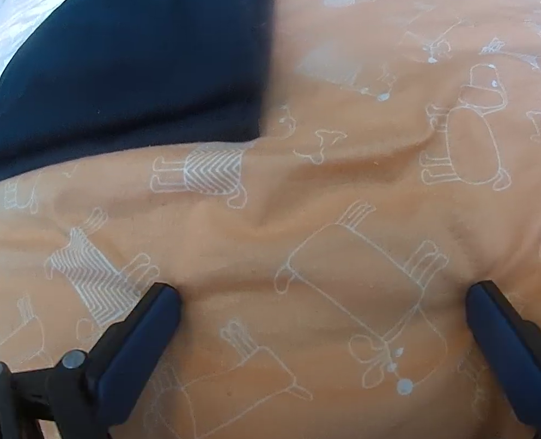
The camera's distance to the surface at (400, 201) comes out to 103 mm.
The estimated distance from the surface at (400, 201) to the surface at (426, 112) is 43 mm.
Between the surface at (486, 69) and the surface at (156, 379), the more distant from the lens is the surface at (486, 69).
distance from the surface at (515, 399) to the surface at (389, 221) is roughly 67 mm
The distance between the lens and the surface at (391, 388) is 81 mm.
The camera is separated from the surface at (426, 112) by 116 mm.
The surface at (515, 399) is at a depth of 58 mm.
